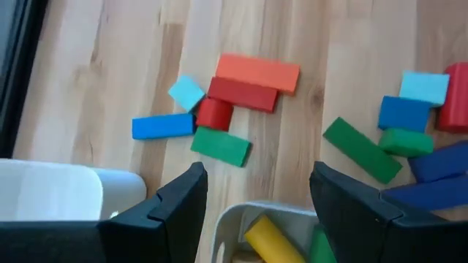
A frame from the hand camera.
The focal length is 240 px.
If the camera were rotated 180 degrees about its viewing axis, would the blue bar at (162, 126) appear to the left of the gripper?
no
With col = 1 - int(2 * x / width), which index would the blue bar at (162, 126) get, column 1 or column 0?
column 1
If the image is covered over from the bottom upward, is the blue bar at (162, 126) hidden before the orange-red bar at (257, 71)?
yes
